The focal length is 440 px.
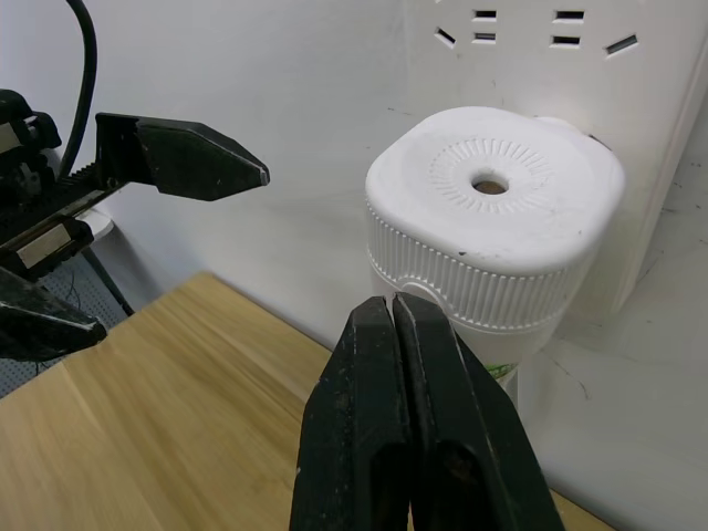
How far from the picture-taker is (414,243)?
0.319ft

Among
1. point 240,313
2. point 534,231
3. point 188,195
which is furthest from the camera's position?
point 240,313

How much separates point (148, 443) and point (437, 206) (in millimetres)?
385

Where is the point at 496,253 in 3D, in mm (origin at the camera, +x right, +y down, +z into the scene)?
(29, -3, 88)

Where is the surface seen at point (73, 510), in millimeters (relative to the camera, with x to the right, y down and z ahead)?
(-230, 198, 347)

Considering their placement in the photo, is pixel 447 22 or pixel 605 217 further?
pixel 447 22

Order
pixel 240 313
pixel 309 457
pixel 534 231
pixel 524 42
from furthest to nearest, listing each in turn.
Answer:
pixel 240 313
pixel 524 42
pixel 534 231
pixel 309 457

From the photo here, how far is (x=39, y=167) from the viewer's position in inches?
6.24

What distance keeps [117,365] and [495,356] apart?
472 mm

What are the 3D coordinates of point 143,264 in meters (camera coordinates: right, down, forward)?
(-0.390, -0.003, 0.787)

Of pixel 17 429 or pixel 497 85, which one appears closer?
pixel 497 85

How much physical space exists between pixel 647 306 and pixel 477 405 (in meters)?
0.150

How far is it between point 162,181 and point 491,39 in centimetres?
12.7

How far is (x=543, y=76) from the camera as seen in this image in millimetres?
125

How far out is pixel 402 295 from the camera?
87 mm

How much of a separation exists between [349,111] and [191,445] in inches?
12.12

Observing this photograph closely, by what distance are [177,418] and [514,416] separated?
1.301ft

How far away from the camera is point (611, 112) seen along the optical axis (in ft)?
0.389

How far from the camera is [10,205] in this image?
6.04 inches

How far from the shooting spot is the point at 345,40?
0.204m

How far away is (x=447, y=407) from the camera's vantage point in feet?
0.202

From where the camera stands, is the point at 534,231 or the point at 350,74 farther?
the point at 350,74

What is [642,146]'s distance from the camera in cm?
11.9
